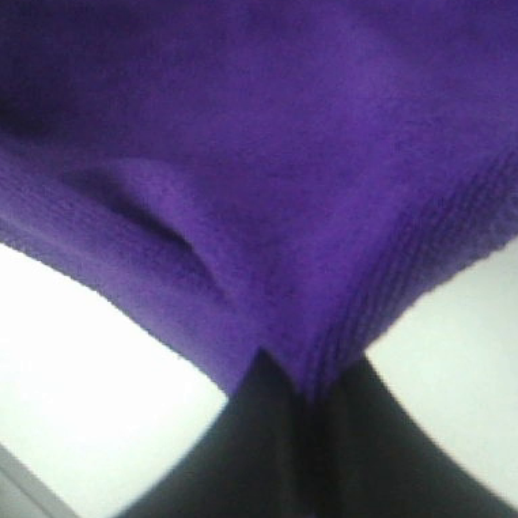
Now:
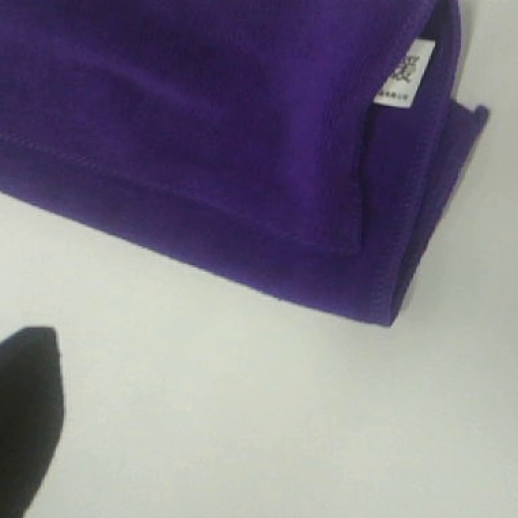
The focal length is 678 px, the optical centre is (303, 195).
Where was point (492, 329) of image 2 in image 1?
out of view
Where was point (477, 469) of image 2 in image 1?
out of view
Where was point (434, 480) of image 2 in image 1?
out of view
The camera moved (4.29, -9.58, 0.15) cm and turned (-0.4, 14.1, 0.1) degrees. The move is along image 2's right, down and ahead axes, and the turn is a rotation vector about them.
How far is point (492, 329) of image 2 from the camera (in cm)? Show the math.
In image 1: out of view, so can't triangulate
Estimated depth ≈ 24.9 cm
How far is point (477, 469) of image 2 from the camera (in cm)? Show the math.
In image 1: out of view, so can't triangulate
Estimated depth ≈ 25.3 cm
